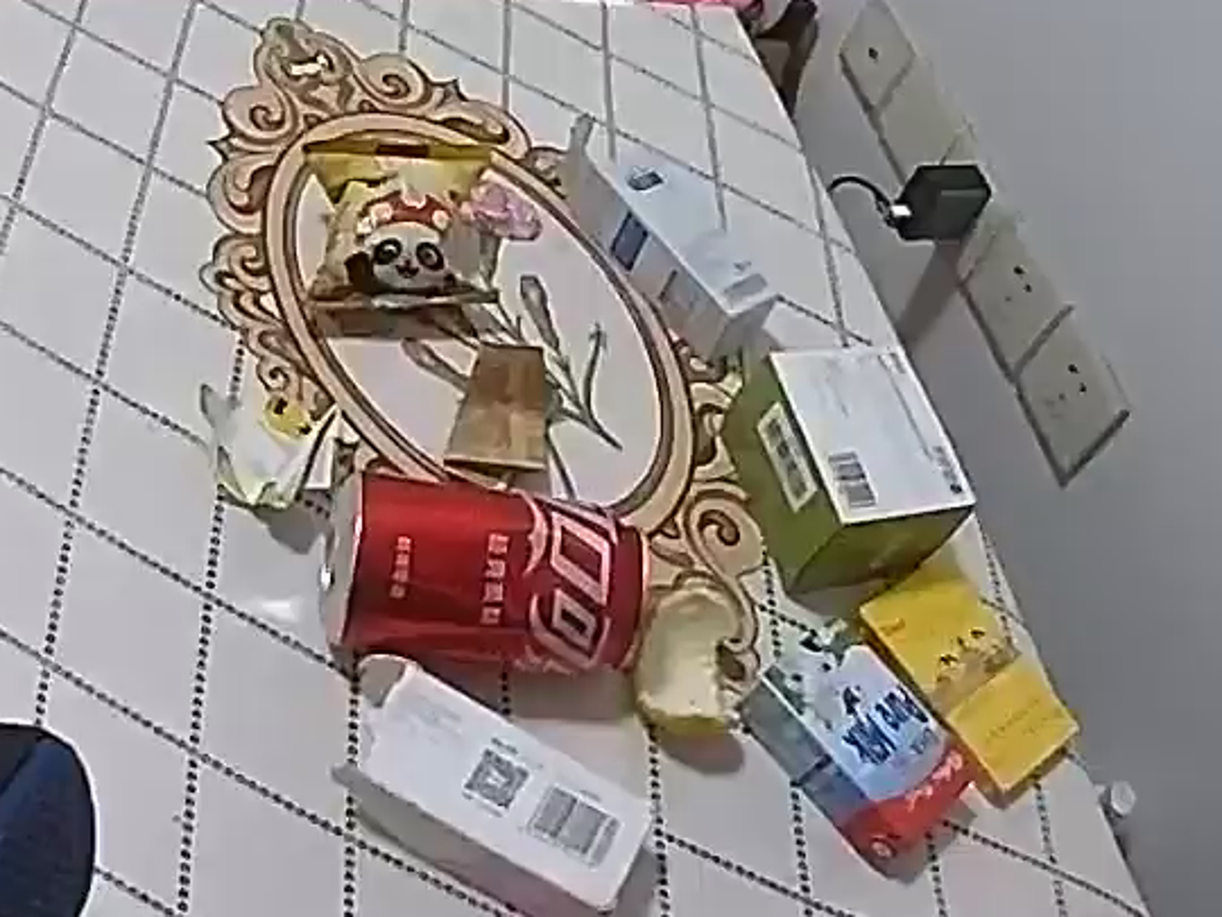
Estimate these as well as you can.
- Sweeping your eyes across from the left edge, would the green box at (833, 438) be seen after or before the midpoint?
- after
- If a printed copy of the photo were rotated by 180 degrees once, where would the green box at (833, 438) be, right or left?
- left
